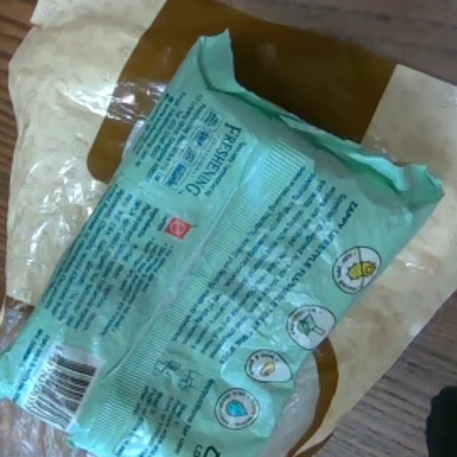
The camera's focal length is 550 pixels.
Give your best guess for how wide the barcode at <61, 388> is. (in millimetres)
13

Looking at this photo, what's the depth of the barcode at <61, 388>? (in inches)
5.9

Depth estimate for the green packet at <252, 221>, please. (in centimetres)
13.7

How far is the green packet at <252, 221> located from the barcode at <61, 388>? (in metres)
0.070

